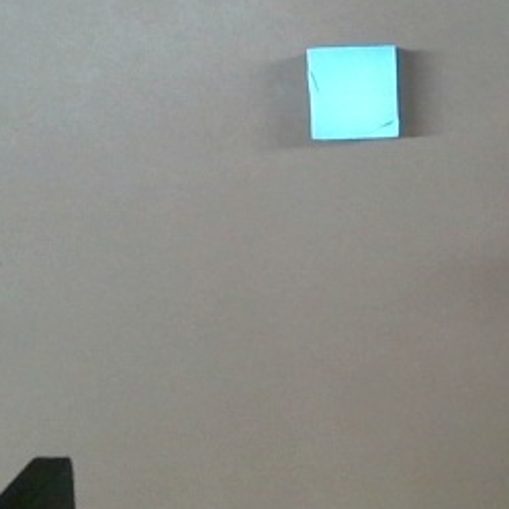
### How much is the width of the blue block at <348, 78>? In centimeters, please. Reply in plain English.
Somewhere near 5.9 centimeters.

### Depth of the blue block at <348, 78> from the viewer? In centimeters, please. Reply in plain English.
Its depth is about 52.8 centimeters.

